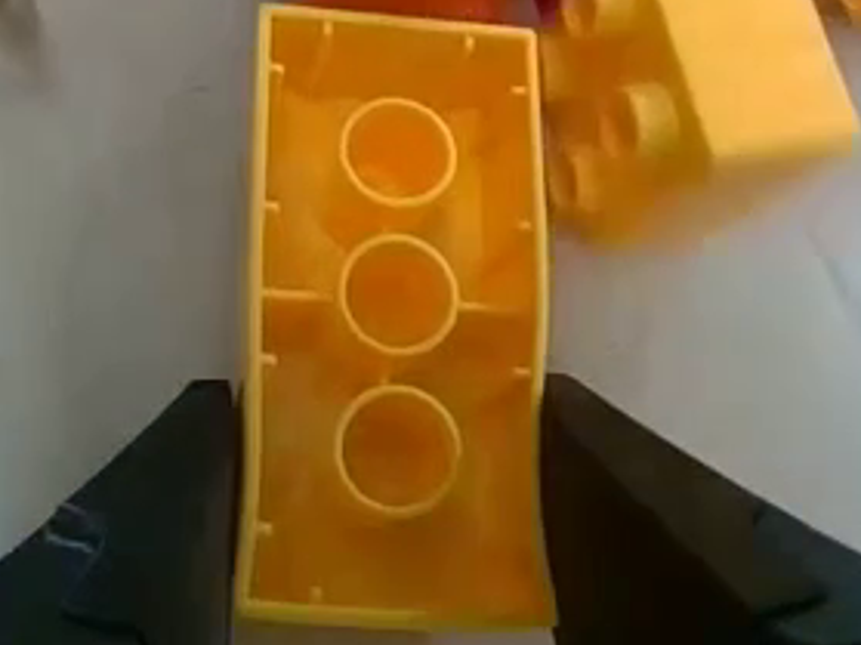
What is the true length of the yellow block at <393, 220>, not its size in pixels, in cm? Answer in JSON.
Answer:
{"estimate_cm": 6.2}
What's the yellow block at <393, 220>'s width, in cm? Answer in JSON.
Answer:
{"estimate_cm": 3.0}
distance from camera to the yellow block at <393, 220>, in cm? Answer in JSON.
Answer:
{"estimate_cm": 10.5}
